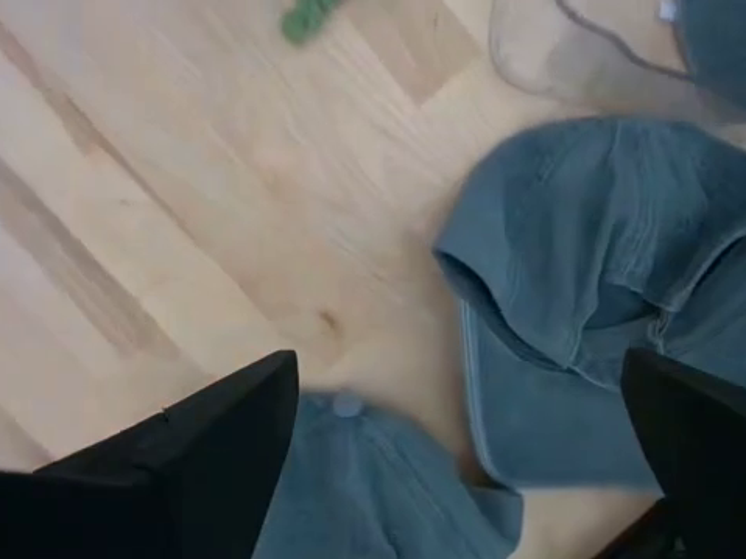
Figure out the distance from the fingertips to the top button. Give it in meters. Tell me briefly.
0.187 metres in a straight line.
How far in front of the end effector tip, along its axis, is the hat at (629, 234)? Give it in meters. Answer in a sentence.
The hat at (629, 234) is 0.178 metres ahead.
The hat at (629, 234), left or right of the fingertips, and how much? Give it in meters. Tell me briefly.
Something like 0.114 metres to the right.
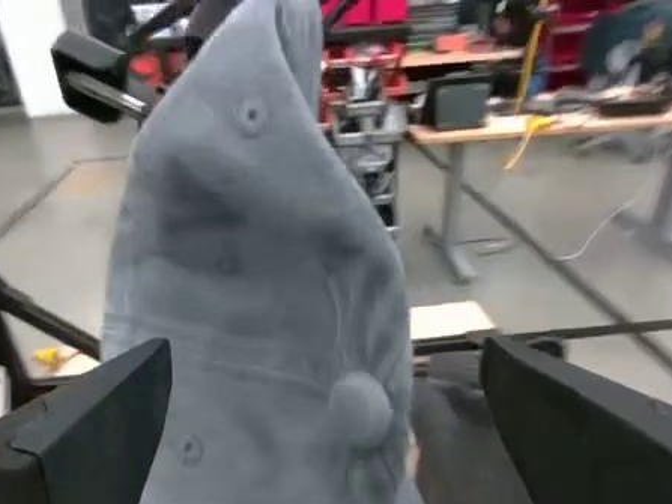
Figure out the distance from the fingertips to the cloth at (259, 271). Give it in meters. Tell me briefly.
0.030 metres in a straight line.
